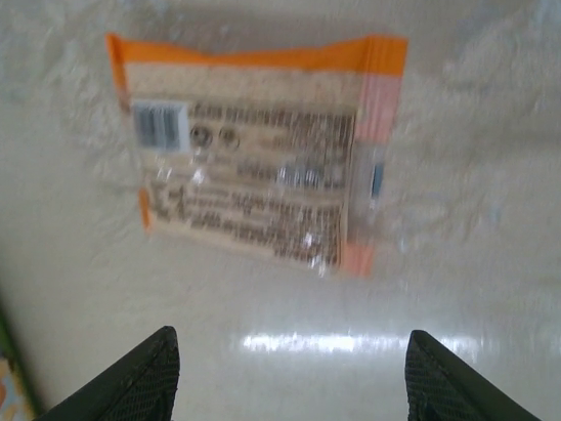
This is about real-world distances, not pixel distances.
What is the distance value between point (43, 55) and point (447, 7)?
0.160 m

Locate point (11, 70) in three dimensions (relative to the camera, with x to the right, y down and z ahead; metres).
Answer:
(-0.121, -0.063, 0.183)

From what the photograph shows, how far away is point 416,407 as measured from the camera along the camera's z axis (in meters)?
0.083

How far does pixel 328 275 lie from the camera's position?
15.3 cm

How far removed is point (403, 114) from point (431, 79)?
0.041 ft

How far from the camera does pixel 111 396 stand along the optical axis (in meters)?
0.065

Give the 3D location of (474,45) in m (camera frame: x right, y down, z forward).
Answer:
(0.055, -0.046, 0.111)

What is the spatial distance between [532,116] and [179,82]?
0.108 metres

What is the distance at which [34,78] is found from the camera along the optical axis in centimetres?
18.0

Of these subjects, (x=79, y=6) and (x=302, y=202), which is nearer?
(x=302, y=202)

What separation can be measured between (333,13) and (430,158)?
0.054 metres

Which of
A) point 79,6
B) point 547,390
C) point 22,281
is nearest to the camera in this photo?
point 547,390

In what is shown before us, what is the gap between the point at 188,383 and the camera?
0.204 metres

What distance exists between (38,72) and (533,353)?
0.224 metres

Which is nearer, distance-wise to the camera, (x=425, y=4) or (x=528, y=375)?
(x=425, y=4)

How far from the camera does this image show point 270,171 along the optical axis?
136mm

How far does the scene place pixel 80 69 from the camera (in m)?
0.168

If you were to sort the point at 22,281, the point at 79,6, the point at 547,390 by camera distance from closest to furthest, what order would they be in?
the point at 547,390, the point at 79,6, the point at 22,281

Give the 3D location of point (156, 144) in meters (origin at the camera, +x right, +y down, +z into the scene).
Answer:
(-0.045, -0.023, 0.146)

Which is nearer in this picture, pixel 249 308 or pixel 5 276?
pixel 249 308

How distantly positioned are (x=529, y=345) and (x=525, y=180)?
57 mm

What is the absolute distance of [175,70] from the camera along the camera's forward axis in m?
0.134

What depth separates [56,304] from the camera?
0.746 ft
